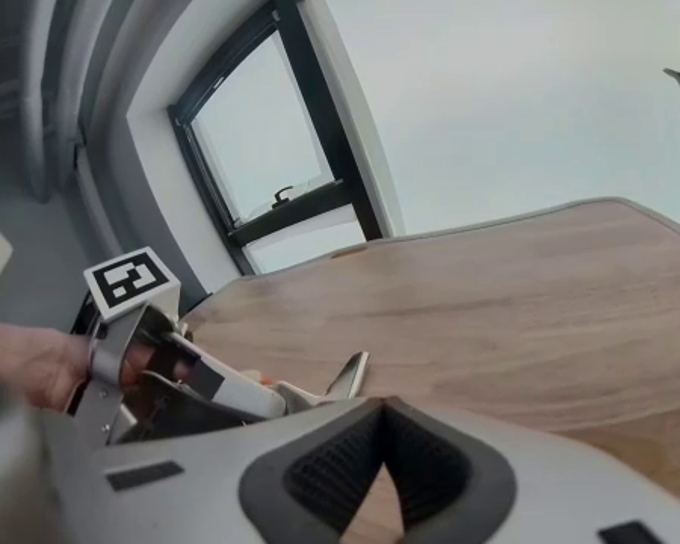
[request] Which is nearer to the camera, would you say: the spot at (299,361) or the spot at (537,126)? Reply in plain English.
[reply] The spot at (299,361) sits closer.
[request] Which is nearer to the camera, would you say: the spot at (213,422) or the spot at (414,435)? Reply in plain English.
[reply] The spot at (414,435) sits closer.
[request] Which is nearer to the camera, would you say: the spot at (564,419) or the spot at (411,238)? Reply in plain English.
[reply] The spot at (564,419) sits closer.
[request] Quick check: how far is the spot at (414,435) from the spot at (213,422)? I need it in cm. Reply in plain English.
[reply] Close to 14.7 cm.
[request] Kindly provide the distance between the spot at (537,126) and the spot at (411,238). I need it in cm. Reply in plain English.
[reply] 62.7 cm or so.
[request] Depth estimate for the spot at (375,392), please. I need it in cm. Reply in plain English.
[reply] 18.7 cm, roughly.
[request] Please determine how far apart the spot at (375,392) and the spot at (564,419) are. I need it in cm. Reply in plain English.
[reply] Straight line: 15.1 cm.
